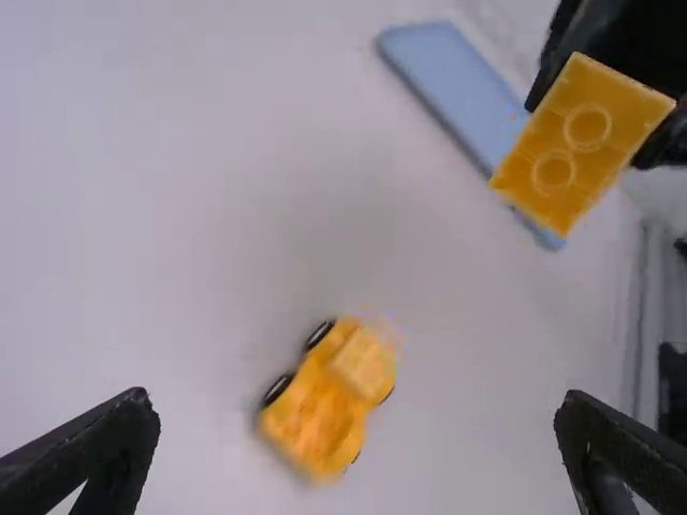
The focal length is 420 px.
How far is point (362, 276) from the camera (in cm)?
34.1
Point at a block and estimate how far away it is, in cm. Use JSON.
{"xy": [579, 133], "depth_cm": 12.1}
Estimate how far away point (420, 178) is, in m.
0.455
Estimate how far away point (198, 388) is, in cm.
23.3
